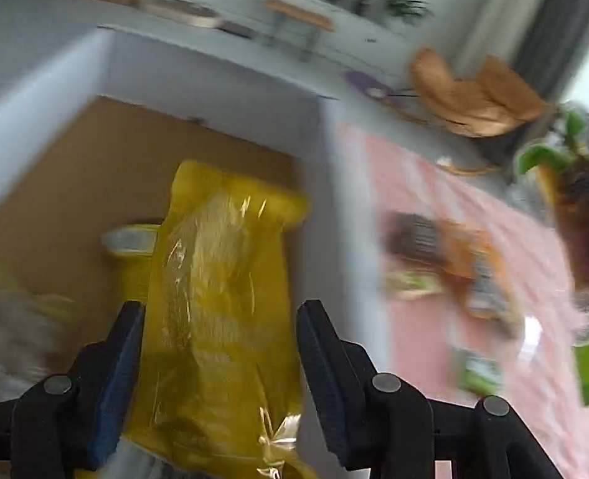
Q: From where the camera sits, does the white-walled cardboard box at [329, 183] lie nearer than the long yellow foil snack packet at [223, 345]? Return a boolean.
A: false
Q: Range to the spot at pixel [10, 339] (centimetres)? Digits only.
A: 18.5
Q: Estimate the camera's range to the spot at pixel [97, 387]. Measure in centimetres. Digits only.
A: 7.1
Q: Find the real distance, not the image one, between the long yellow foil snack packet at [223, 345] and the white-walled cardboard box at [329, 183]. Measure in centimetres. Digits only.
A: 26.2
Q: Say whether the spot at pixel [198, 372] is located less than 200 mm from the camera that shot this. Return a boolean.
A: true
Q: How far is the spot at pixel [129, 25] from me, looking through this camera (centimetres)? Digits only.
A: 192.5
